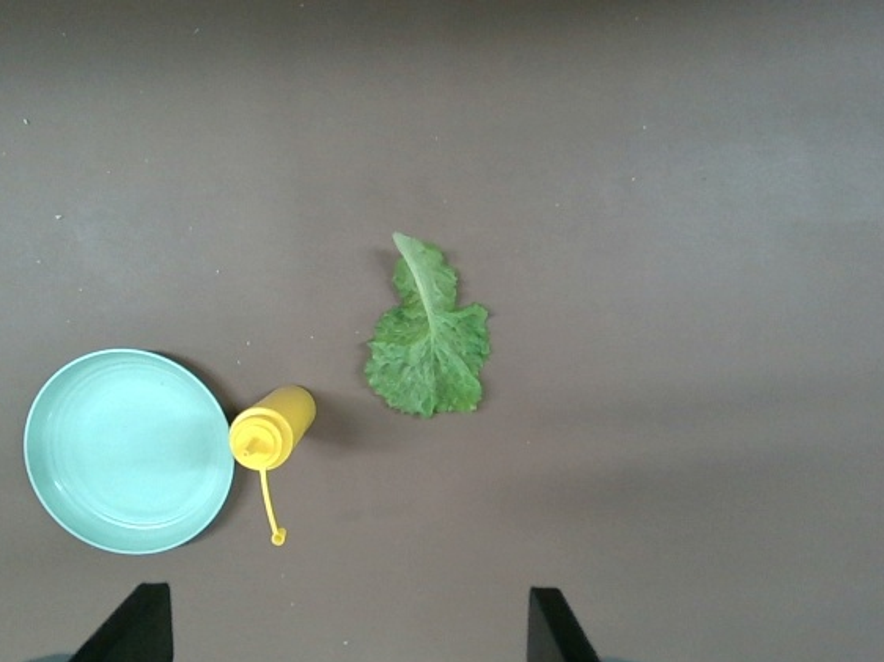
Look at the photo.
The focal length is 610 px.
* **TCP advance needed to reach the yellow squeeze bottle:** 269 mm
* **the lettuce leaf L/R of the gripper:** right
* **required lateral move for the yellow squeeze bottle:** left
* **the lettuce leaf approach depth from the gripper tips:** 403 mm
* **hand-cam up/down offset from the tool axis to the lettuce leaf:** 45 mm up
